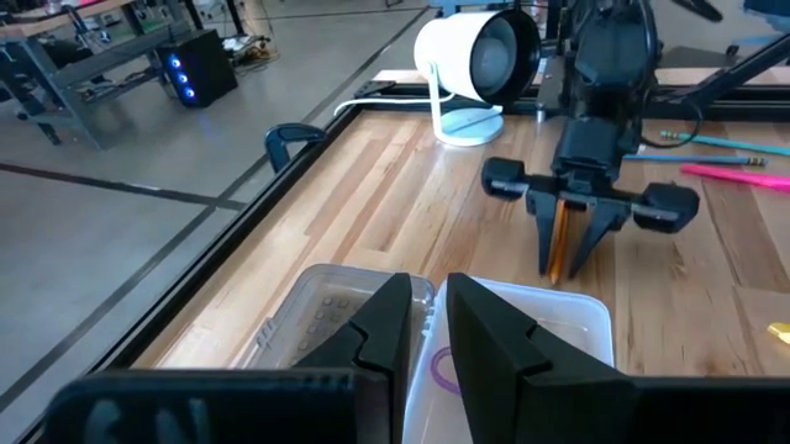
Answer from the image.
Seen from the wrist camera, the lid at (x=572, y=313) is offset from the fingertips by 12.9 centimeters right.
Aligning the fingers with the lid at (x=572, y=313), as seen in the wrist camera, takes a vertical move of 12.1 centimeters down.
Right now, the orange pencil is 31.1 centimeters from the gripper tips.
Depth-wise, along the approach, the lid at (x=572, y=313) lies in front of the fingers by 18.0 centimeters.
